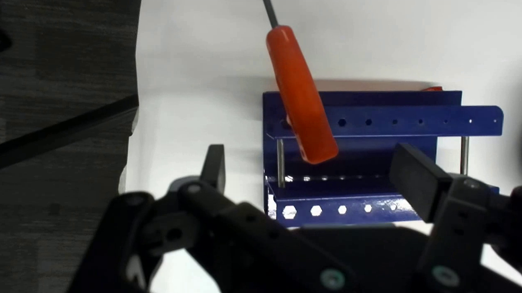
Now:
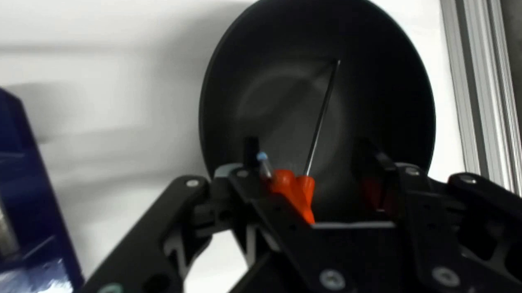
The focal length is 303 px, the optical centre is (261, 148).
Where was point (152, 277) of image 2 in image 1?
on the gripper
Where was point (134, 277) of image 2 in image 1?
on the gripper
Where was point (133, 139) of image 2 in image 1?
[485, 142]
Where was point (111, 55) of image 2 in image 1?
[485, 83]
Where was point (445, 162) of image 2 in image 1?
out of view
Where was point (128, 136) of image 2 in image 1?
[483, 140]
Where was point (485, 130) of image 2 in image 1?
out of view
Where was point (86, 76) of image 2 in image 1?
[468, 97]
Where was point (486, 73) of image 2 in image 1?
out of view
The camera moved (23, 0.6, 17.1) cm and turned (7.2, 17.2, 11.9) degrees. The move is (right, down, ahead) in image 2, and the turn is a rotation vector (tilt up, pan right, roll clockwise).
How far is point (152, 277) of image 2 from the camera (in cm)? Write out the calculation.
Same point in image 1: it moves with the camera, so can't triangulate
Depth: about 7.4 cm
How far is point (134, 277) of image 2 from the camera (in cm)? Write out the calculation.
Same point in image 1: it moves with the camera, so can't triangulate
Depth: about 7.3 cm
